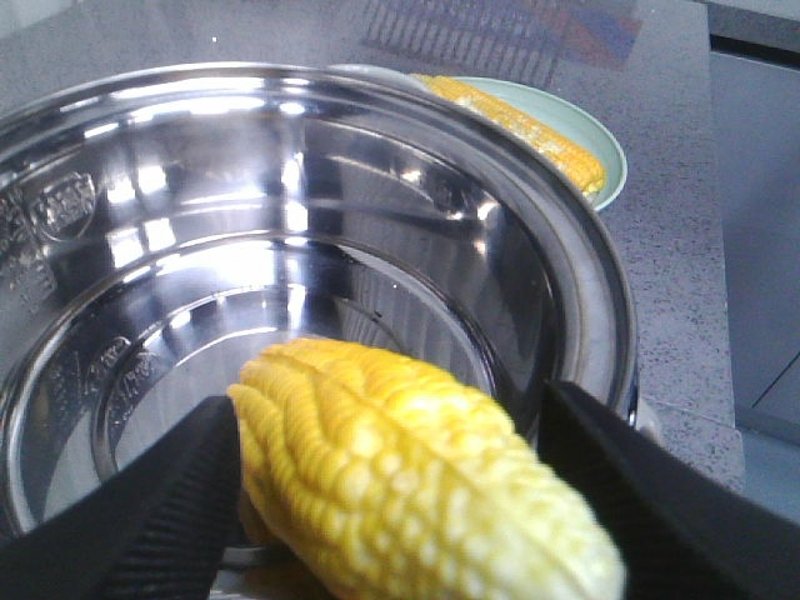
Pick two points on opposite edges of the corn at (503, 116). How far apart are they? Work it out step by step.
Physical size ≈ 14.9 cm
Edge pixels: (443, 76), (603, 184)
Size in the image = sqrt((603 - 443)^2 + (184 - 76)^2) = 193 px
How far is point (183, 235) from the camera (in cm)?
29.1
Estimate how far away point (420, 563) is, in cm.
9.2
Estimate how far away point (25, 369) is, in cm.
24.5
